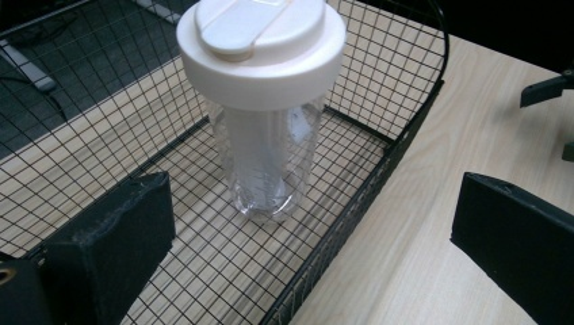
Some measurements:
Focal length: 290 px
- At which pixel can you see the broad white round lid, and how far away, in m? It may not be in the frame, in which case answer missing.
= (263,107), 0.136 m
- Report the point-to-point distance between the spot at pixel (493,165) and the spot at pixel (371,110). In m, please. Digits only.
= 0.147
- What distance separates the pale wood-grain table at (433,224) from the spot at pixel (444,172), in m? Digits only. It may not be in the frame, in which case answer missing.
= 0.066
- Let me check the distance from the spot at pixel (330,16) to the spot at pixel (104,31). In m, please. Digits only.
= 1.799
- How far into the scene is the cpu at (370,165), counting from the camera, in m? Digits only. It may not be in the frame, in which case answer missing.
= missing
